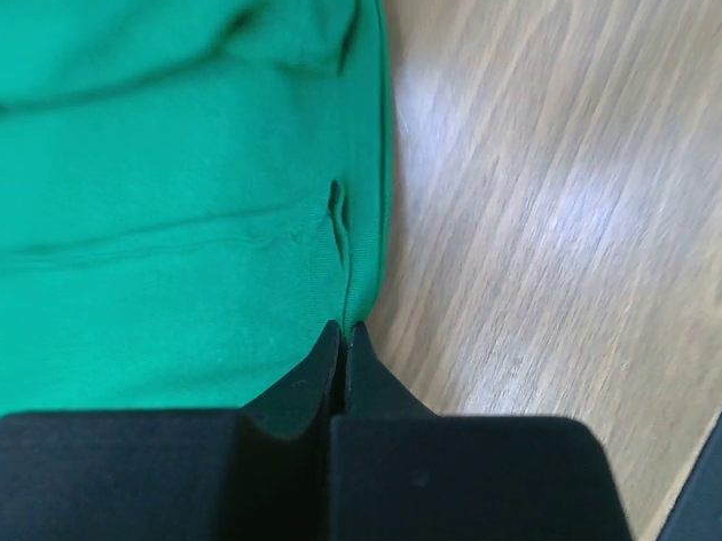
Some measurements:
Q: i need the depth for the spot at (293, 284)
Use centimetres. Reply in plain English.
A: Judging by eye, the spot at (293, 284) is 18.4cm from the camera.
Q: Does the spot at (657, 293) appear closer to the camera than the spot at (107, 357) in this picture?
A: yes
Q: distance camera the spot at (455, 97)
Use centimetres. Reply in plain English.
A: Relative to the camera, the spot at (455, 97) sits at a depth of 17.6cm.
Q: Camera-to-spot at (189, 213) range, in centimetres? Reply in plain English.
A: The spot at (189, 213) has a depth from the camera of 19.0cm.
